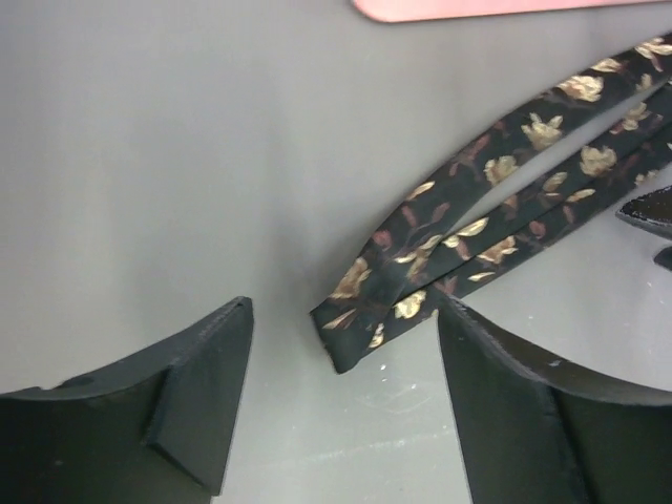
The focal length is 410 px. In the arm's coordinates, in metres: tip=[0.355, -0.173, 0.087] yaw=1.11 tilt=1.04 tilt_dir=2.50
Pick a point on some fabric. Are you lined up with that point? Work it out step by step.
Fabric: at (414, 263)
Spot straight below the gripper: (315, 307)
Error right in the picture ≈ 0.055 m
Error up in the picture ≈ 0.024 m
Picture right, in the arm's axes = (cos(yaw), sin(yaw)) = (cos(1.11), sin(1.11)) = (0.445, 0.896)
Picture up, in the arm's axes = (-sin(yaw), cos(yaw)) = (-0.896, 0.445)
Move = error right × picture right + error up × picture up = 0.055 × (0.445, 0.896) + 0.024 × (-0.896, 0.445) = (0.003, 0.060) m
Goal = tip + move = (0.355, -0.173) + (0.003, 0.060) = (0.358, -0.113) m
Distance to move = √(0.003² + 0.060²) = 0.060 m
Lined up (within 0.02 m)? 0.060 ≥ 0.02, so no
